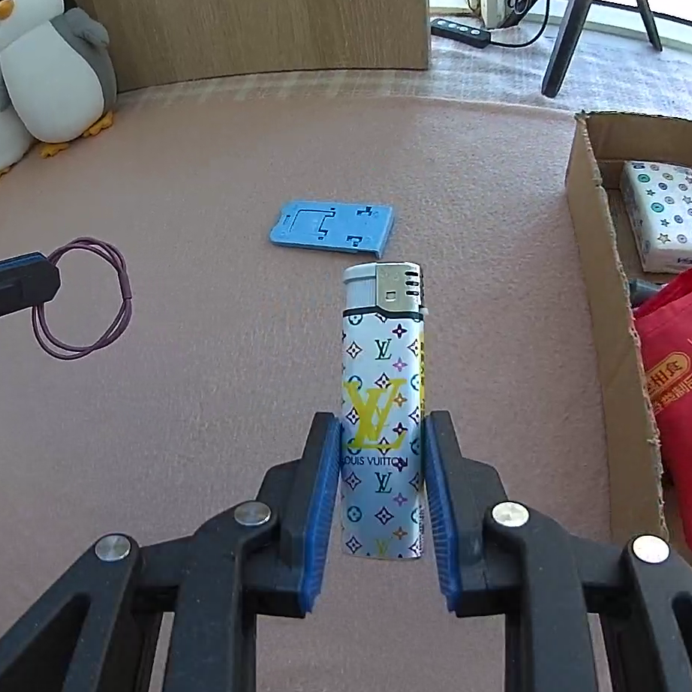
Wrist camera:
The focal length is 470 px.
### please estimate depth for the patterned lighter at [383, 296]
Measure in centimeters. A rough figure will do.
Approx. 13 cm.

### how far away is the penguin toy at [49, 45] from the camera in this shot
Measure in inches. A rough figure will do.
Approx. 13 in.

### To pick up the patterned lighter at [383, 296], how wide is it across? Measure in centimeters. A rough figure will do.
Approx. 2 cm.

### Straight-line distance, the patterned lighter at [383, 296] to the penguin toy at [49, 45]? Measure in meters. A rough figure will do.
Approx. 0.48 m.

